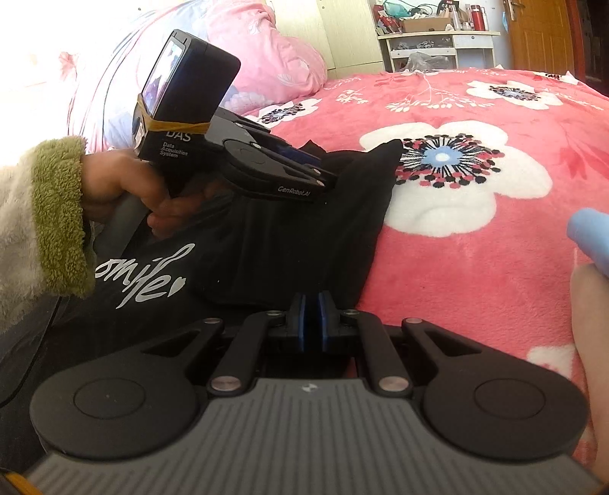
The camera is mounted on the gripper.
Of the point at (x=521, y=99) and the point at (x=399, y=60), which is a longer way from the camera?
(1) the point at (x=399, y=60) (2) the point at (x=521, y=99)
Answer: 1
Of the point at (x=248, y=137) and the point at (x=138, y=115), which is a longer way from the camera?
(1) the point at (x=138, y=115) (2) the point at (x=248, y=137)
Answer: 2
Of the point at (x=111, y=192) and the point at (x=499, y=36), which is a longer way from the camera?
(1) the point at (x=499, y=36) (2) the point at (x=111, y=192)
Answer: 1
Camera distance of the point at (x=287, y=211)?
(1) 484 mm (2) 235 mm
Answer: 2
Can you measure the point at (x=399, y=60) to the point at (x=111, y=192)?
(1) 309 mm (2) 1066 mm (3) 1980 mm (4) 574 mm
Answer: 3
